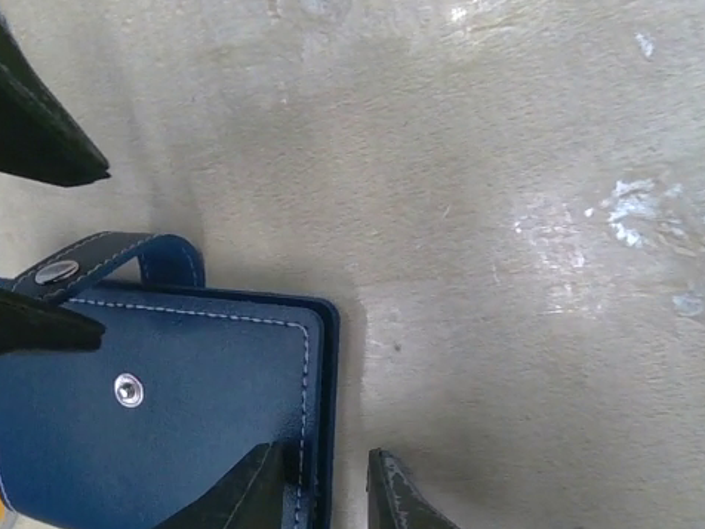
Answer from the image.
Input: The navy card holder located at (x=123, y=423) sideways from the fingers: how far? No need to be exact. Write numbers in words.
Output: Left: five centimetres
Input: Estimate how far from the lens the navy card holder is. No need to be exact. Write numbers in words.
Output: Sixteen centimetres
